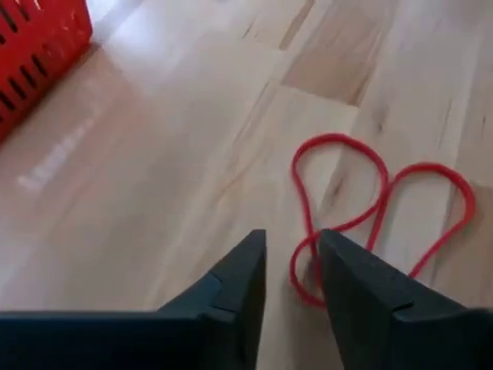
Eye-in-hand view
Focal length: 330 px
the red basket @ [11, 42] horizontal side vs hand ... Left.
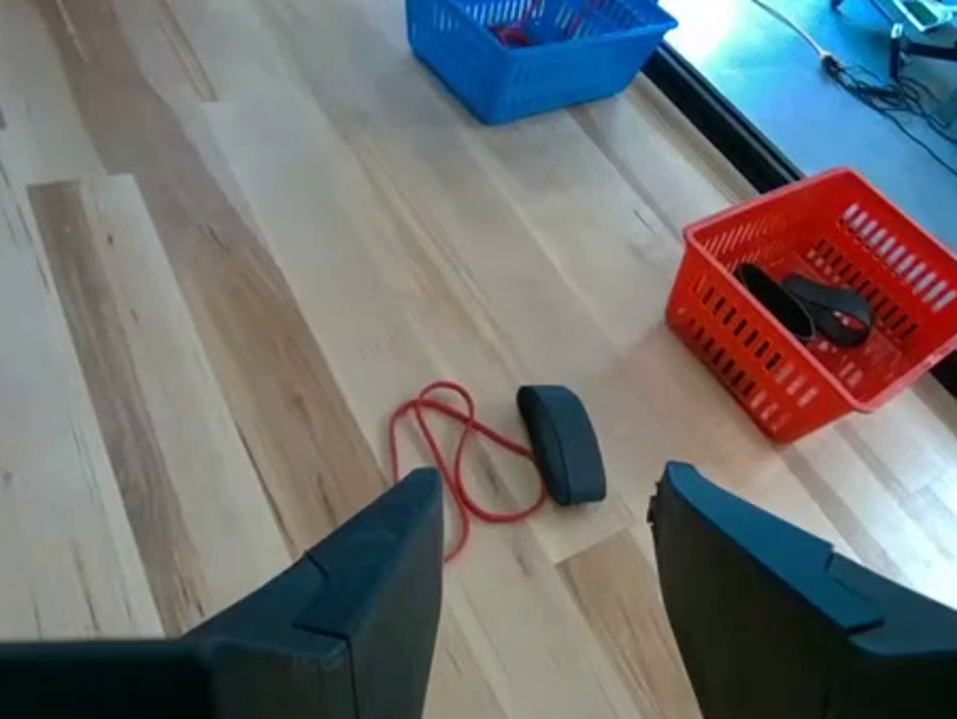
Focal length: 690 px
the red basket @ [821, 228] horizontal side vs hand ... Right.
